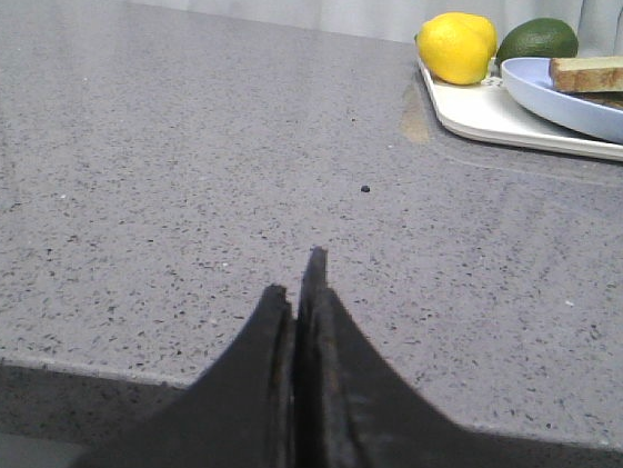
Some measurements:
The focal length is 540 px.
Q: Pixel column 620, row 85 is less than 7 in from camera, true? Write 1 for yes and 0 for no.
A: 0
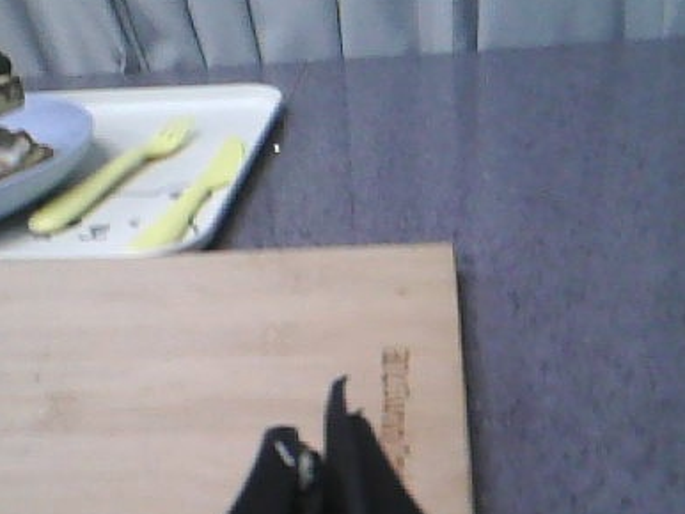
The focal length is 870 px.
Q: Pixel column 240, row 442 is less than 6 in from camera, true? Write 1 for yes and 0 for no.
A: 0
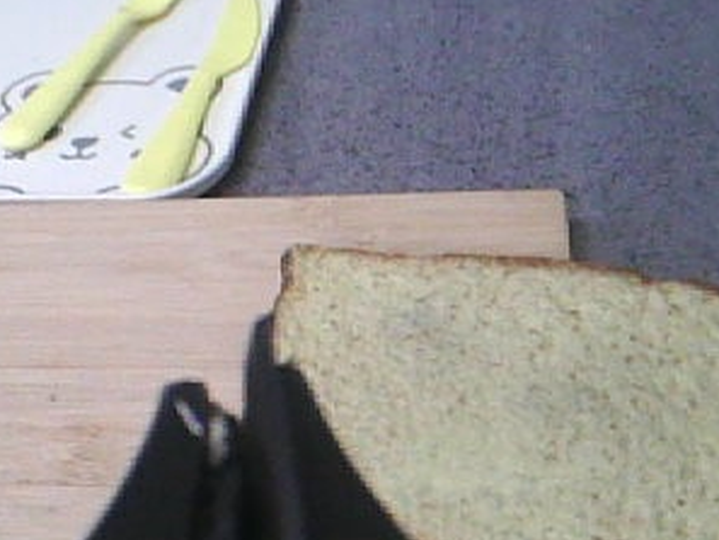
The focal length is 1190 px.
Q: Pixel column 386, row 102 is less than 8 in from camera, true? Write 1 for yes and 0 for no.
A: 0
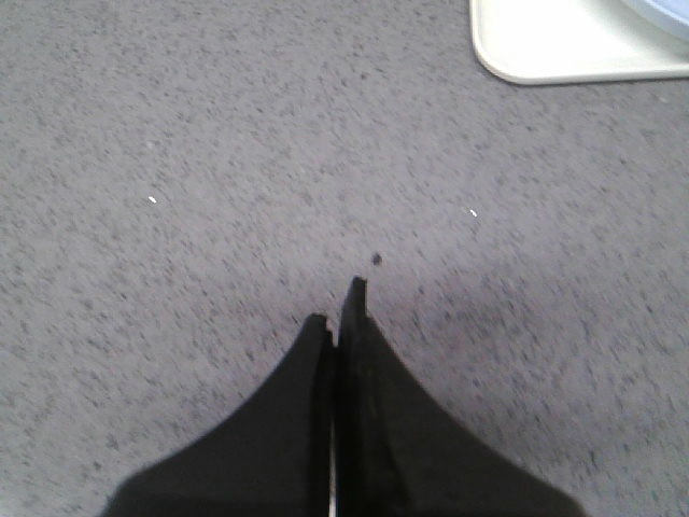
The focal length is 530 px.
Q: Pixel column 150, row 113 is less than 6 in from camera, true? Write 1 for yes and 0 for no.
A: 0
